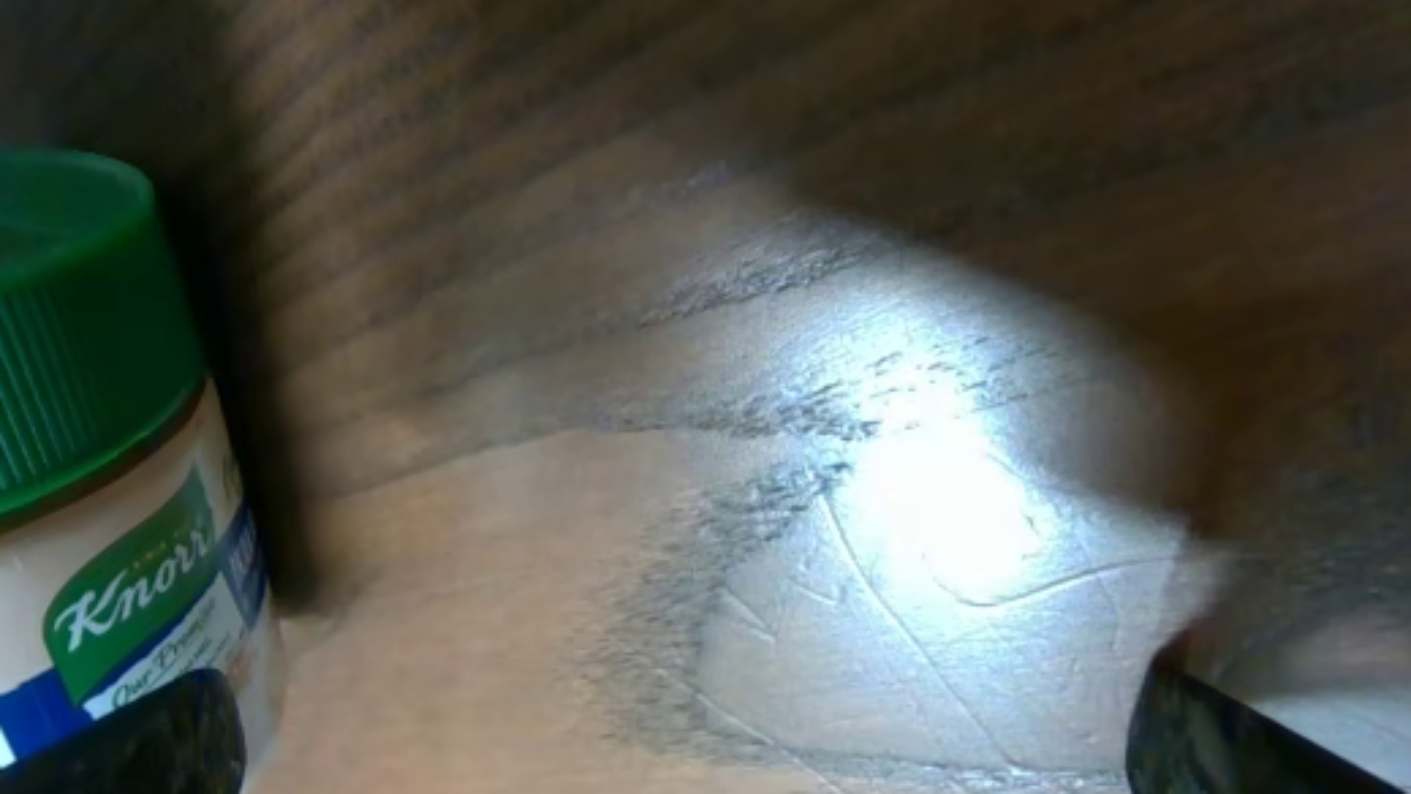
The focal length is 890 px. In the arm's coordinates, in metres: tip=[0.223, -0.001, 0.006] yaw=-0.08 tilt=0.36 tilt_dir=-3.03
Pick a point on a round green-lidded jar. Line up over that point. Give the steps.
Round green-lidded jar: at (39, 566)
Spot straight below the gripper: (733, 626)
Error right in the image ≈ -0.059 m
Error up in the image ≈ 0.023 m
Image right, in the arm's axes = (cos(yaw), sin(yaw)) = (cos(-0.08), sin(-0.08)) = (0.997, -0.080)
Image up, in the arm's axes = (-sin(yaw), cos(yaw)) = (0.080, 0.997)
Move = error right · image right + error up · image up = -0.059 · (0.997, -0.080) + 0.023 · (0.080, 0.997) = (-0.057, 0.028) m
New position = tip + move = (0.223, -0.001) + (-0.057, 0.028) = (0.166, 0.027) m
Distance to move = √((-0.057)² + 0.028²) = 0.064 m
Lined up before moving (within 0.02 m)? 0.064 ≥ 0.02, so no
